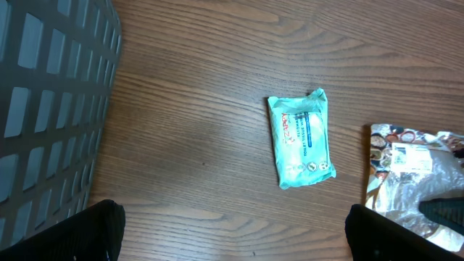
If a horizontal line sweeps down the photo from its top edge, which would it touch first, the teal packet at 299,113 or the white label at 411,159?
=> The teal packet.
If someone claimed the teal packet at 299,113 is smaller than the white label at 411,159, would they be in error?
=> Yes.
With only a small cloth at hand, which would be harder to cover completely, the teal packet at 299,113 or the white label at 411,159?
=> The teal packet.
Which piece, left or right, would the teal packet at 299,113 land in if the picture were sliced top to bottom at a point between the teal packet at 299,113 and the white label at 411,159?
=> Left.
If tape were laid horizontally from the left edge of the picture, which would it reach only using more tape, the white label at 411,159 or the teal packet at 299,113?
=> The white label.
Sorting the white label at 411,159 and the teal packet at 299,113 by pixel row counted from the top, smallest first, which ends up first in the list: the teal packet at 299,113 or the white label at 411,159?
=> The teal packet.
